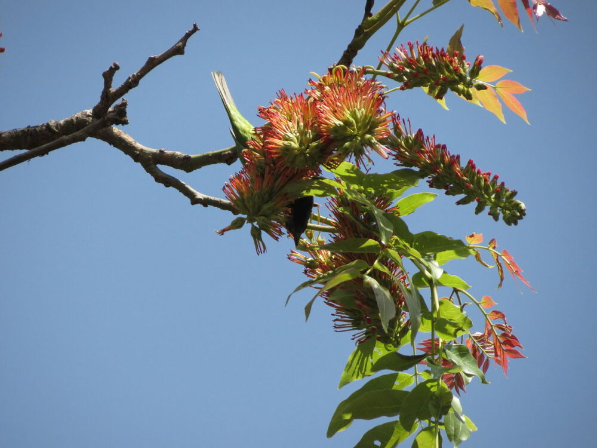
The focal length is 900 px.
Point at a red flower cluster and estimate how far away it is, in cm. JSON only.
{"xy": [306, 145], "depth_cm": 81.2}
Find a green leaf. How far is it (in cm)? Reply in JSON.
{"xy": [365, 391], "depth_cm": 87.3}
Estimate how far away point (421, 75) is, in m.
0.83
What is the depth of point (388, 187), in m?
0.86
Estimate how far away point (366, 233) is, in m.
0.87
